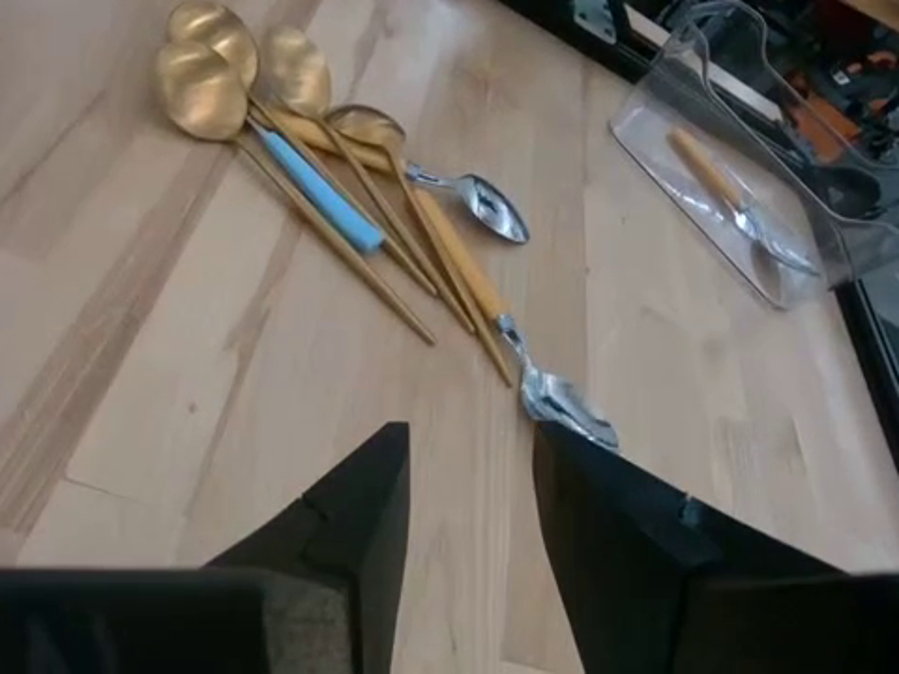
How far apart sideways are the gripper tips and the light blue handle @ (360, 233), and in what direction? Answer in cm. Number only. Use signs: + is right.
-3.9
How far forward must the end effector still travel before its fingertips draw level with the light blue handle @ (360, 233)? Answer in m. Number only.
0.229
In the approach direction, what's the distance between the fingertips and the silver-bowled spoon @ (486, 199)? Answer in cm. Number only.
29.7
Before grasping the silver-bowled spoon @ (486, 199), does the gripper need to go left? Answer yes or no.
No
